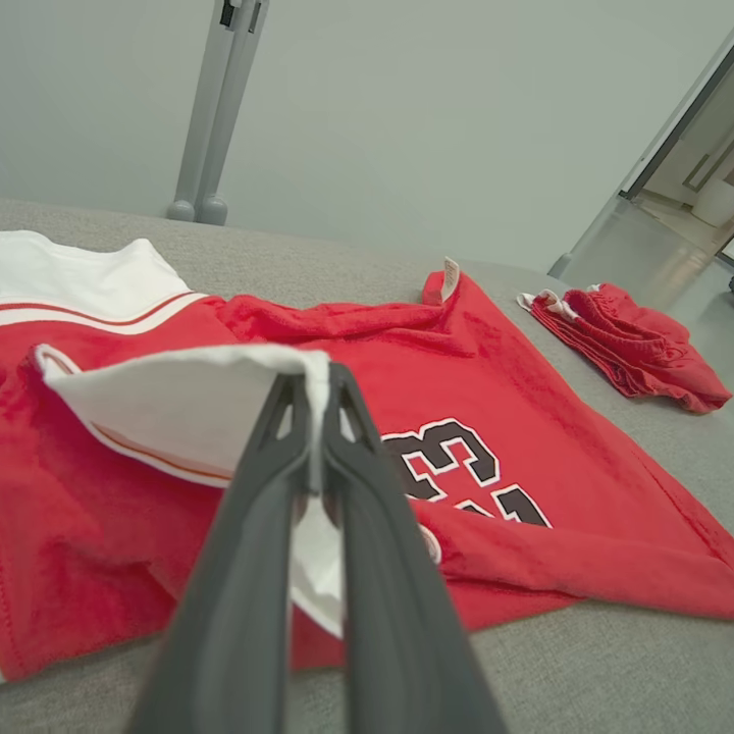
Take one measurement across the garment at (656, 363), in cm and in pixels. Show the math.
Real size: about 16.4 cm
Edges: (572, 289), (710, 410)
Apparent size = sqrt((710 - 572)^2 + (410 - 289)^2) = 184 px
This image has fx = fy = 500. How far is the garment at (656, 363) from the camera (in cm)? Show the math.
Distance from the camera = focal length * real size / apparent size = 500 * 16.4 / 184 = 44.6 cm
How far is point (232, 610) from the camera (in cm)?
5.6
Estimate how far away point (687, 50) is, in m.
0.91
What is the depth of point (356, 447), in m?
0.08
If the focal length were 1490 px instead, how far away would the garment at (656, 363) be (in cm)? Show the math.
Distance from the camera = focal length * real size / apparent size = 1490 * 16.4 / 184 = 132.8 cm
